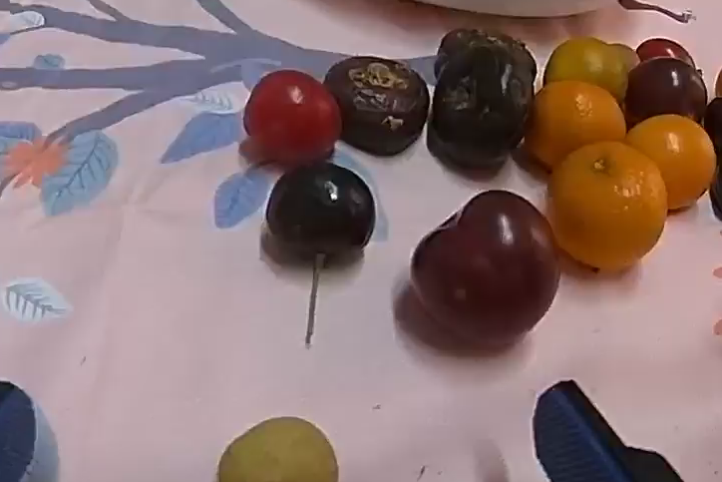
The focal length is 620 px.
A laser rangefinder at the camera fires one pulse that strikes both the yellow fruit @ (571,115) and the small round yellow-tan fruit @ (278,471). Does the reflection off the yellow fruit @ (571,115) come back earlier?
No.
If a tracker's offset is estimated x minus true x (rightward positive), and it put the estimate on the yellow fruit @ (571,115) when the truth was the small round yellow-tan fruit @ (278,471), is the offset positive or negative?
Positive.
A tray lid slides in from the camera's right side. Which is hidden first: the dark cherry @ (322,210) or the yellow fruit @ (571,115)?
The yellow fruit.
